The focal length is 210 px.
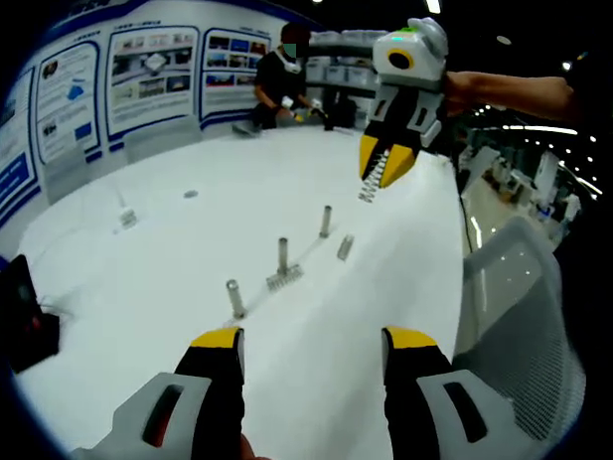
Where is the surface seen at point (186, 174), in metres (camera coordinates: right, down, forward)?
(-0.372, -0.172, 0.562)

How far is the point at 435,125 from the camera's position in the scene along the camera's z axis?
0.165 meters

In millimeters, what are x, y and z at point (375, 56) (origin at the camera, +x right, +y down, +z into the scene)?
(72, -184, 158)

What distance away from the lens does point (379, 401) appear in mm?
151

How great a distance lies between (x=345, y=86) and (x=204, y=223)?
238.7 centimetres

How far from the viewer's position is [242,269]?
288mm

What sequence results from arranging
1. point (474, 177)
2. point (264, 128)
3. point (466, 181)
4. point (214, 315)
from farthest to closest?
point (264, 128) → point (466, 181) → point (474, 177) → point (214, 315)

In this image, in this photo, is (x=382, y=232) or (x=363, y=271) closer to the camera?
(x=363, y=271)

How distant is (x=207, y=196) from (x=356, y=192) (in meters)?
0.379

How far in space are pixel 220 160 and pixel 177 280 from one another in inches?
21.67

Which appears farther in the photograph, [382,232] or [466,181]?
[466,181]

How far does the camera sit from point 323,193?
520 mm

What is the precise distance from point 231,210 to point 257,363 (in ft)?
1.020

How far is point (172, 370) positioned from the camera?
0.153 m

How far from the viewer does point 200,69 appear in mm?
1472

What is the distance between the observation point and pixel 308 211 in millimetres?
438

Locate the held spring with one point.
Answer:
[371, 187]

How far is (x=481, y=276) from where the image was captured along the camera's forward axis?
0.294 m
